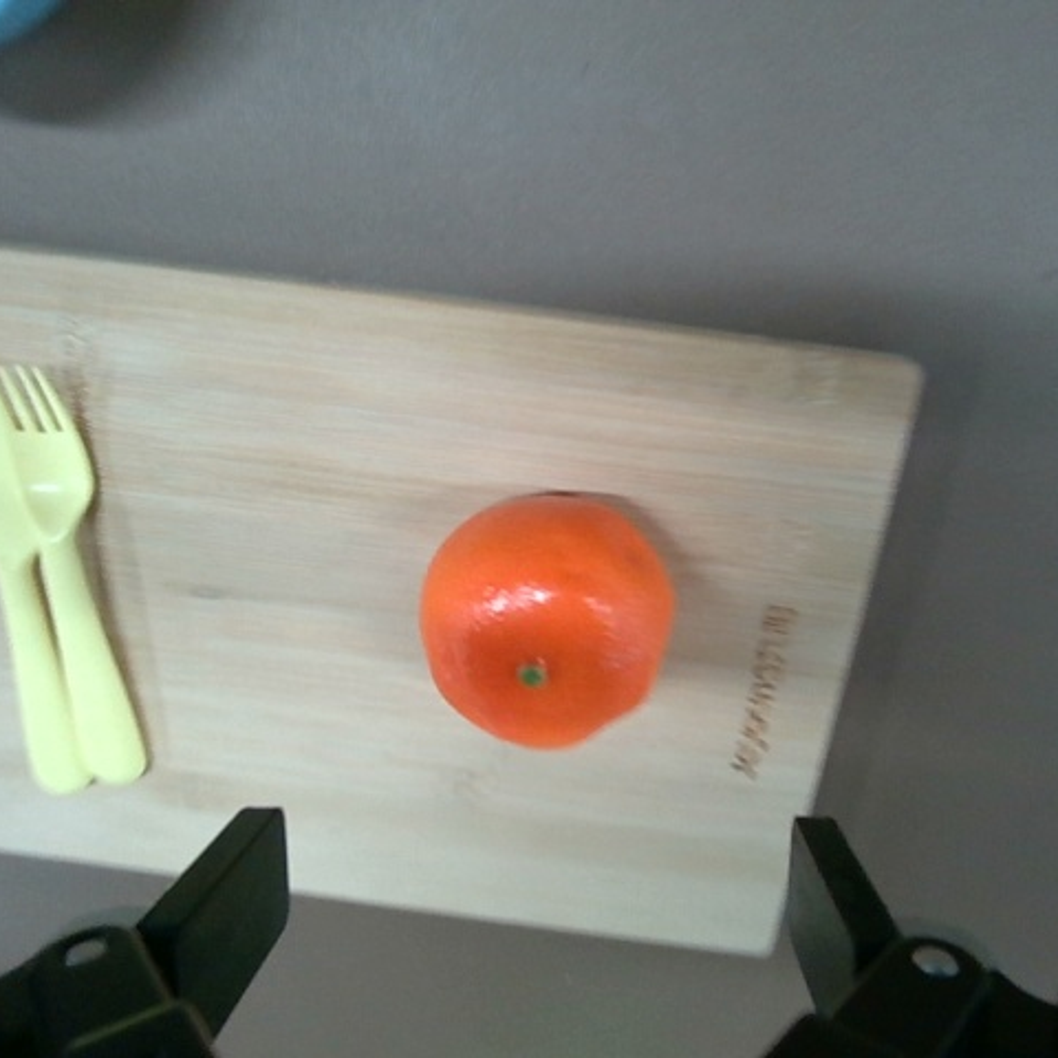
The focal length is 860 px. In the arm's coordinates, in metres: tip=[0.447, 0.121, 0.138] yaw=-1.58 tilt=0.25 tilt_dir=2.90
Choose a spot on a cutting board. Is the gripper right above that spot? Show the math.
Cutting board: at (294, 439)
Where the gripper would land: (570, 674)
Gap right in the image ≈ -0.092 m
Gap up in the image ≈ 0.055 m
Image right, in the arm's axes = (cos(yaw), sin(yaw)) = (cos(-1.58), sin(-1.58)) = (-0.009, -1.000)
Image up, in the arm's axes = (-sin(yaw), cos(yaw)) = (1.000, -0.009)
Move = gap right * image right + gap up * image up = -0.092 * (-0.009, -1.000) + 0.055 * (1.000, -0.009) = (0.056, 0.092) m
New position = tip + move = (0.447, 0.121) + (0.056, 0.092) = (0.503, 0.213) m
Length of the move = sqrt(0.056^2 + 0.092^2) = 0.108 m
Lined up (within 0.02 m)? 0.108 >= 0.02, so no
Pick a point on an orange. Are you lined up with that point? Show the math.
Orange: at (549, 596)
Where the gripper would land: (570, 674)
Gap right in the image ≈ -0.005 m
Gap up in the image ≈ 0.022 m
Image right, in the arm's axes = (cos(yaw), sin(yaw)) = (cos(-1.58), sin(-1.58)) = (-0.009, -1.000)
Image up, in the arm's axes = (-sin(yaw), cos(yaw)) = (1.000, -0.009)
Move = gap right * image right + gap up * image up = -0.005 * (-0.009, -1.000) + 0.022 * (1.000, -0.009) = (0.022, 0.005) m
New position = tip + move = (0.447, 0.121) + (0.022, 0.005) = (0.469, 0.126) m
Length of the move = sqrt(0.022^2 + 0.005^2) = 0.023 m
Lined up (within 0.02 m)? 0.023 >= 0.02, so no
